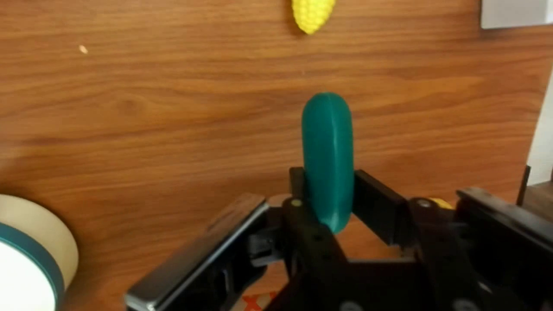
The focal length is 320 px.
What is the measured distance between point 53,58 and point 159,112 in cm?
8.1

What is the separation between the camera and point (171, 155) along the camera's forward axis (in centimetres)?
27.4

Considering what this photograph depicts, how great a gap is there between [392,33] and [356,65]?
0.127ft

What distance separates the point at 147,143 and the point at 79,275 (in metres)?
0.15

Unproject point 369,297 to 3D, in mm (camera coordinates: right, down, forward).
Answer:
(22, 33, 74)

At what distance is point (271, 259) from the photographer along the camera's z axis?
4.75 inches

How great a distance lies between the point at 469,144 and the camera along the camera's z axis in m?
0.32

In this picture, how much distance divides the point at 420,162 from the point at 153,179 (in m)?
0.25

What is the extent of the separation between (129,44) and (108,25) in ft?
0.06

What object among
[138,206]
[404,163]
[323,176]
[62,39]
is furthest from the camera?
[404,163]

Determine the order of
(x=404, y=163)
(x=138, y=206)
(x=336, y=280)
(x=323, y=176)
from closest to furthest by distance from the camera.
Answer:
(x=336, y=280), (x=323, y=176), (x=138, y=206), (x=404, y=163)

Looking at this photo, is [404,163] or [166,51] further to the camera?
[404,163]

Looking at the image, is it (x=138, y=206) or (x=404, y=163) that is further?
(x=404, y=163)

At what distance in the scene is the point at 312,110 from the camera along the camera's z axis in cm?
14.5

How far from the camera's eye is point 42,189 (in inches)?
10.53

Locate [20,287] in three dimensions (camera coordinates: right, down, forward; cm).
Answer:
(-18.3, 9.3, 22.5)

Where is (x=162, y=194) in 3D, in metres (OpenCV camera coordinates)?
(-0.104, 0.034, 0.286)

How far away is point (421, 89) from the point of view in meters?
0.29

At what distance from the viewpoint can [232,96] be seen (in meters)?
0.26

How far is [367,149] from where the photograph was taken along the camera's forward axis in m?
0.30

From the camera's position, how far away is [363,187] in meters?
0.15

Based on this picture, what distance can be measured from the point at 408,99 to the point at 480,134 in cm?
9.0
